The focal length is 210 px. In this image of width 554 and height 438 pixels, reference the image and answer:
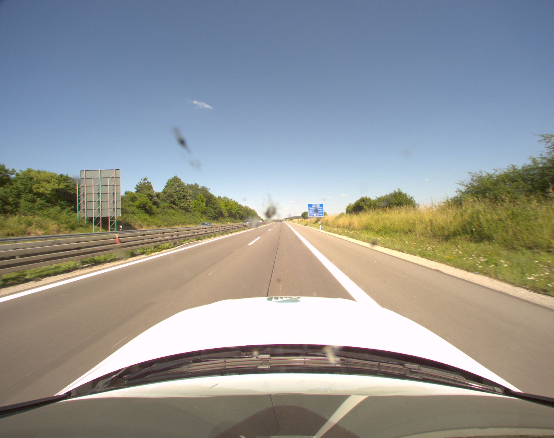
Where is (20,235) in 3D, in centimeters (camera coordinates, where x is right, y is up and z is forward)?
(-2323, -156, 1849)

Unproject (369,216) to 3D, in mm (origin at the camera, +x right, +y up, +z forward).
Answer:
(8572, 71, 20150)

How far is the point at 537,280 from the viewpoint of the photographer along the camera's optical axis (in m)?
4.68

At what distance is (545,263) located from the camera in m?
5.73

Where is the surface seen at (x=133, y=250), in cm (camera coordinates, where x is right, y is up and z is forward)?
(-702, -157, 991)

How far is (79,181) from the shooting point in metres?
26.6

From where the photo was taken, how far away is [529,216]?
7.05 meters

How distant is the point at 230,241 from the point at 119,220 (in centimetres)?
2733

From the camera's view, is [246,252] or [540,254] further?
[246,252]

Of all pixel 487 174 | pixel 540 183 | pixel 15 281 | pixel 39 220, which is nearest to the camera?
pixel 15 281

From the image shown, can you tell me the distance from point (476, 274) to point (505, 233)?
369cm

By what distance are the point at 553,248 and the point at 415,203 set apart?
14.9m

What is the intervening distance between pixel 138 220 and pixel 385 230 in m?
38.8

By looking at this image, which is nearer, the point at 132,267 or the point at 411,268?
the point at 411,268

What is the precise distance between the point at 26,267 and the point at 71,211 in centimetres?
2956

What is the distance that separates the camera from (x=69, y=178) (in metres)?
27.0

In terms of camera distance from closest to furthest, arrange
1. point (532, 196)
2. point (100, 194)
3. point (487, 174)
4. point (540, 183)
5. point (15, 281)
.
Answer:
point (15, 281) < point (532, 196) < point (540, 183) < point (487, 174) < point (100, 194)

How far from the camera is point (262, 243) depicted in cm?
1343

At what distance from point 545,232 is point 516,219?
967 mm

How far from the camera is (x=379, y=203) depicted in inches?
899

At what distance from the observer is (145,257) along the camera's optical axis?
29.4 ft

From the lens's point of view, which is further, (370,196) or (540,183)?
(370,196)

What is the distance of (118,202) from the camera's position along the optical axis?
26592mm
